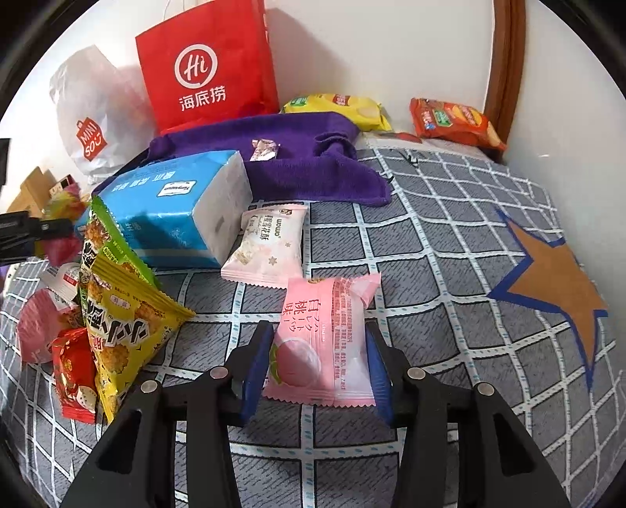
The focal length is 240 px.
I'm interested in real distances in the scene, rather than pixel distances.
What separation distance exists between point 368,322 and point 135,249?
0.17 m

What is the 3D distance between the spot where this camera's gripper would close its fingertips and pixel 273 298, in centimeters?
3.5

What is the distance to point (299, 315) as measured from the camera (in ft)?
0.37

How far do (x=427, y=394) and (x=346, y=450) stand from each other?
0.05m

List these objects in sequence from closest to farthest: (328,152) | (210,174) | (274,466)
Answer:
(274,466) → (210,174) → (328,152)

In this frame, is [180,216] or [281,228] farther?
[281,228]

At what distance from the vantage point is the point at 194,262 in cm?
15.3

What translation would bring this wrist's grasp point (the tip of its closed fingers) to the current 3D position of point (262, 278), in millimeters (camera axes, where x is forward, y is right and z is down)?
(19, -36, -29)

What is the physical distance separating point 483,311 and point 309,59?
18.88 inches

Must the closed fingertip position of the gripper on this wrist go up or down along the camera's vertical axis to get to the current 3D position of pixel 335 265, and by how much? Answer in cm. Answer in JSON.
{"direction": "up", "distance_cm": 3.7}

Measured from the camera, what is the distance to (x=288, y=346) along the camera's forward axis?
0.10 metres

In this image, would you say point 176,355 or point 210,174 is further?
point 210,174

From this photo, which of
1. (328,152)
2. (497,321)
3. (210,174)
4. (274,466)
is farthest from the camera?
(328,152)

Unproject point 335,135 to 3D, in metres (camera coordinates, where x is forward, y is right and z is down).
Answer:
(0.221, 0.018, -0.134)

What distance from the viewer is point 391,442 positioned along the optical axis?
3.19 inches

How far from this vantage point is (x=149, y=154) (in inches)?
11.86

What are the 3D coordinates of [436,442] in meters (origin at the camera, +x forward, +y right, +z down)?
(0.044, 0.031, 0.045)

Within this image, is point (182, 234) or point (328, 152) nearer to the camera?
point (182, 234)

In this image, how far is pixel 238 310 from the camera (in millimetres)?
138

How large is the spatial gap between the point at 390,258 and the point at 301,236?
0.07 meters

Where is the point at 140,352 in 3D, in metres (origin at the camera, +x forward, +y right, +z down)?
(0.098, -0.095, 0.046)

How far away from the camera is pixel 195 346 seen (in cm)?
12.2

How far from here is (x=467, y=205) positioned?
19.8cm

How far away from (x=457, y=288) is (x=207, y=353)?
15.6 centimetres

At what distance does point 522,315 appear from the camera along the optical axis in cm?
11.5

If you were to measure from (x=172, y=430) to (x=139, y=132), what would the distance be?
0.51 m

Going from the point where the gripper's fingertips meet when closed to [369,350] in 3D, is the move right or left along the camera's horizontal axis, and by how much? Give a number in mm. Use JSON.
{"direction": "right", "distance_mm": 21}
